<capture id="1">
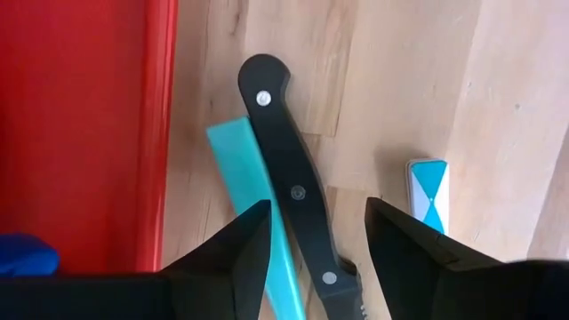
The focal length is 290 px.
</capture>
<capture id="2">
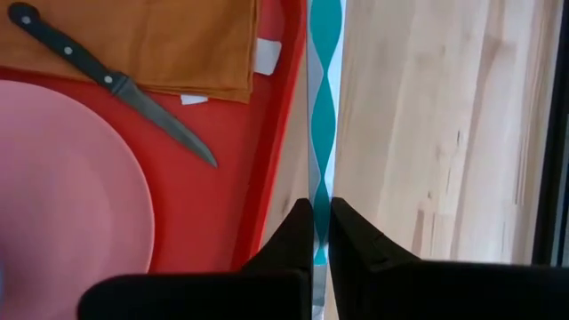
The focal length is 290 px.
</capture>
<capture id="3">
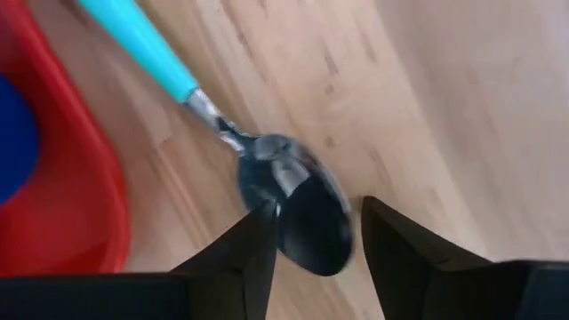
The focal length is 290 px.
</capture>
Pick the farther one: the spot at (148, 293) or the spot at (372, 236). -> spot at (372, 236)
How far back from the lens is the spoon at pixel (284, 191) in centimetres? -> 10.3
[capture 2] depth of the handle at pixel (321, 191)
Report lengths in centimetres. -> 10.4
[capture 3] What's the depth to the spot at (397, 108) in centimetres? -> 9.3
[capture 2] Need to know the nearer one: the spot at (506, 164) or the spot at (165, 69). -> spot at (165, 69)
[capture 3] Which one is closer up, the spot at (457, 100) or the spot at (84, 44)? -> spot at (457, 100)
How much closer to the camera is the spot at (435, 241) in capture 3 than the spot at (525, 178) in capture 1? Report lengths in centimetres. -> 4.9
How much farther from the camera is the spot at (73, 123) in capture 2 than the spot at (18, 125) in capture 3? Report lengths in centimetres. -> 12.5
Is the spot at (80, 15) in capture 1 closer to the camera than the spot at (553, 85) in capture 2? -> Yes
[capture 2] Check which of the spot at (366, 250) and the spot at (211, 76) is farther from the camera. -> spot at (211, 76)
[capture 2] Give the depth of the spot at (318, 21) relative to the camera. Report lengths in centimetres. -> 9.6
